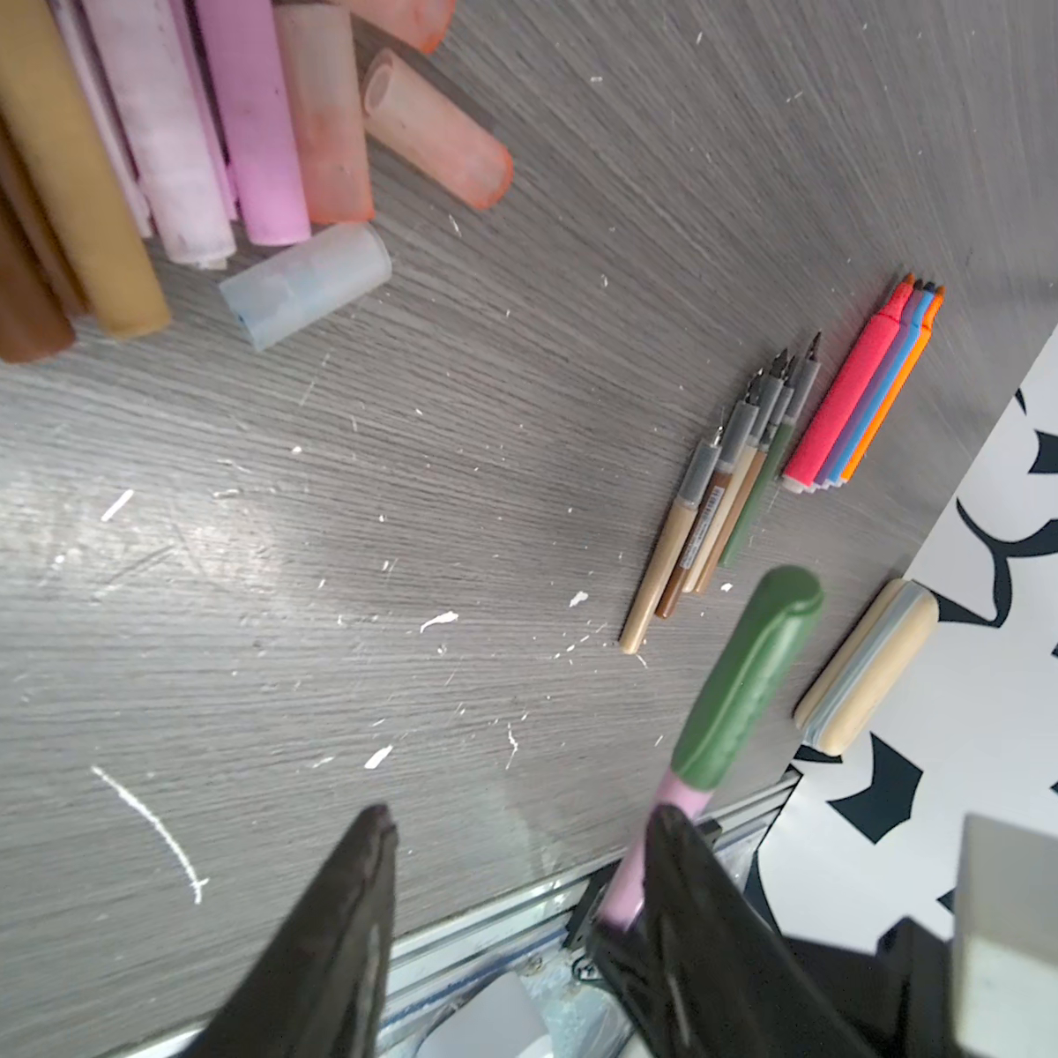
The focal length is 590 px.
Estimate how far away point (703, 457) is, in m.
0.28
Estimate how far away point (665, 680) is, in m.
0.37
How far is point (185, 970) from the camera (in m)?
0.22
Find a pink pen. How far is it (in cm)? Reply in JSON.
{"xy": [256, 167], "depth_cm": 11.7}
